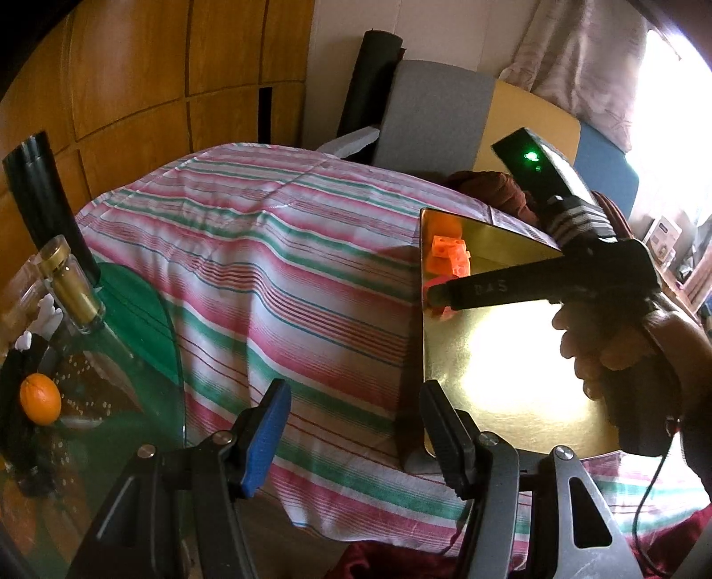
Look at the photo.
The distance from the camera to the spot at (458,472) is 6.6 cm.
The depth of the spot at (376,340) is 23.2 cm.
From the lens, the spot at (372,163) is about 96.9 cm away.
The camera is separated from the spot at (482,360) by 22.7 cm.
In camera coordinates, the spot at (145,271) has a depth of 25.0 cm.
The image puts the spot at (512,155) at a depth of 12.1 cm.
